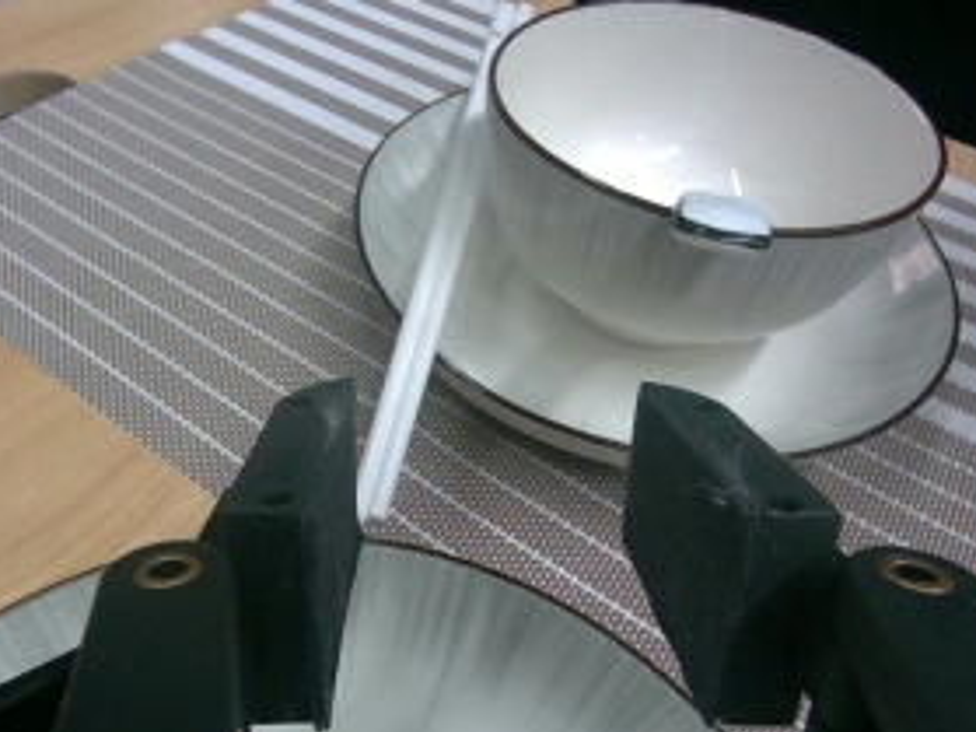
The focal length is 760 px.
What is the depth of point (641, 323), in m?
0.195
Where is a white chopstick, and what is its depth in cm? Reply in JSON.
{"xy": [414, 355], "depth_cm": 18.2}
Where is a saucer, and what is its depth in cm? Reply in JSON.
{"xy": [820, 383], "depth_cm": 22.1}
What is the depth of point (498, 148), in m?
0.191
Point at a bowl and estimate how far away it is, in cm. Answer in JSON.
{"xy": [718, 159], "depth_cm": 23.5}
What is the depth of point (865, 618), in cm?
6.5
